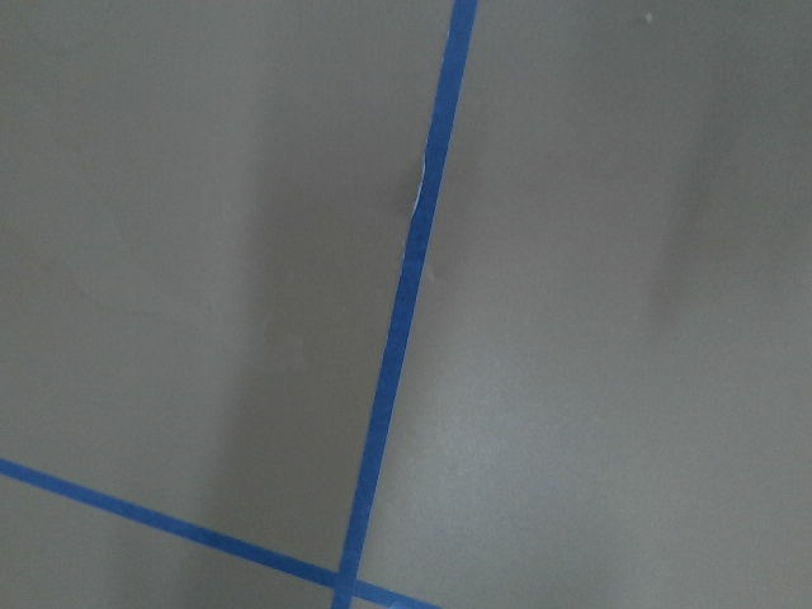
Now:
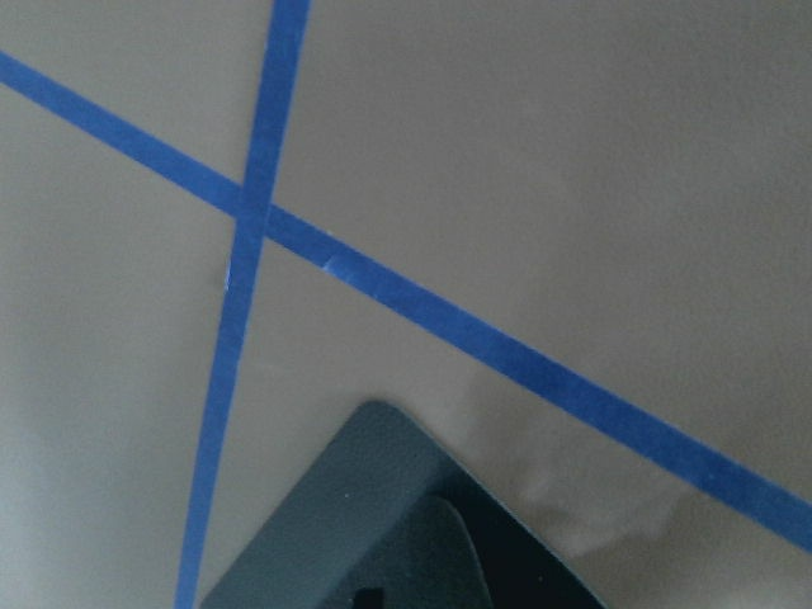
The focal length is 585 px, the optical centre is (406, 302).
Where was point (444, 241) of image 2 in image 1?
[449, 585]
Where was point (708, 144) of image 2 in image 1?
[549, 537]
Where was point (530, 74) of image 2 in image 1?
[476, 516]
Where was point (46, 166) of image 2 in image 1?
[187, 573]
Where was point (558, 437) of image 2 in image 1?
out of view
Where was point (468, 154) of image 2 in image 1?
[455, 547]
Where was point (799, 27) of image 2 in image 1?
[568, 499]
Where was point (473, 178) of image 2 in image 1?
[459, 557]
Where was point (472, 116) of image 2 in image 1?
[454, 532]
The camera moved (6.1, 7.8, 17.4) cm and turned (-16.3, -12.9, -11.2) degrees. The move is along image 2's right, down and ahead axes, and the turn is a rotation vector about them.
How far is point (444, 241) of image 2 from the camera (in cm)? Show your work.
Match in image 1: (449, 585)
Lens distortion: small
Corrected for the turn = (449, 585) rotated by (16.3, 12.9, 11.2) degrees = (538, 421)
Disparity in y = 421 - 241 = 180 px
Pixels from centre = 421 - 302 = 119 px
Depth = (focal length * move down - pixels from centre * move ahead) / disparity = (585 * 7.8 - 119 * 17.4) / 180 = (4563 - 2070.6) / 180 = 2492.4 / 180 = 13.8 cm
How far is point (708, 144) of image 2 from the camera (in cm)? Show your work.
Match in image 1: (549, 537)
Lens distortion: small
Corrected for the turn = (549, 537) rotated by (16.3, 12.9, 11.2) degrees = (648, 405)
Disparity in y = 405 - 144 = 261 px
Pixels from centre = 405 - 302 = 103 px
Depth = (focal length * move down - pixels from centre * move ahead) / disparity = (585 * 7.8 - 103 * 17.4) / 261 = (4563 - 1792.2) / 261 = 2770.8 / 261 = 10.6 cm
